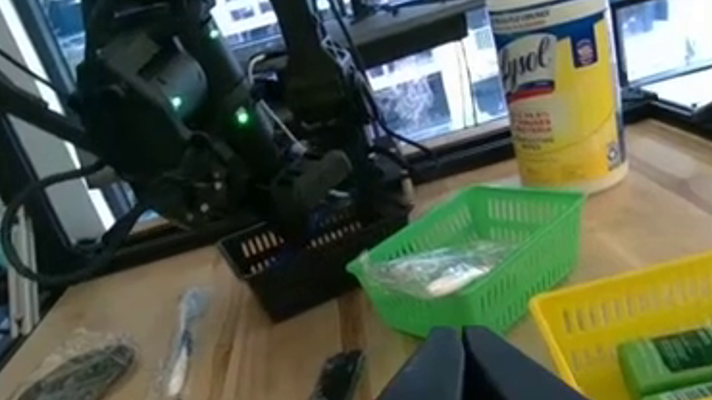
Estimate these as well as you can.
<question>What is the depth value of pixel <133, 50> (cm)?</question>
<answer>Approximately 39.8 cm.</answer>
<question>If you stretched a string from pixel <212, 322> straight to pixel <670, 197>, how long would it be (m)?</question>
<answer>It comes to 0.411 m.</answer>
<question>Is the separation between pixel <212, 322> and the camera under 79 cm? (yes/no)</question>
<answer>Yes.</answer>
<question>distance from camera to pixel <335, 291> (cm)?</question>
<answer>It's about 52.4 cm away.</answer>
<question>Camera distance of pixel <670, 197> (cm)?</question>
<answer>It's 52.1 cm away.</answer>
